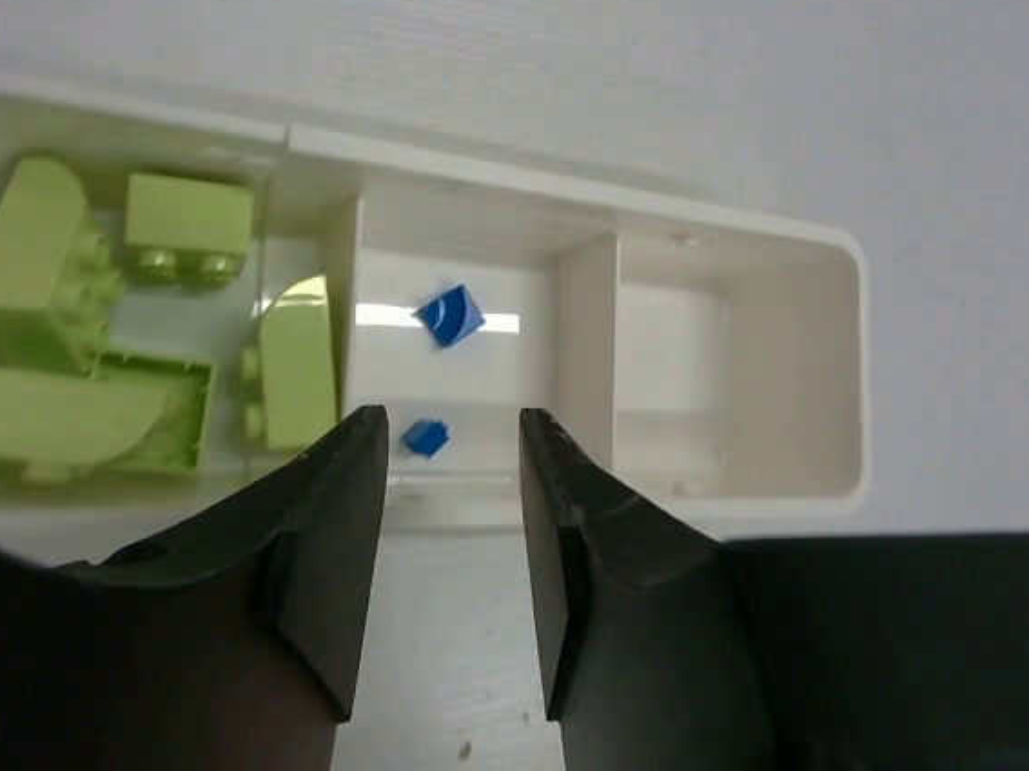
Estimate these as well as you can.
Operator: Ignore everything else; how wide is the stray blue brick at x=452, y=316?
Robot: About 1.8 centimeters across.
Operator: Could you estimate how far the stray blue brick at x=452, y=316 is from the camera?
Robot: Roughly 24.3 centimeters.
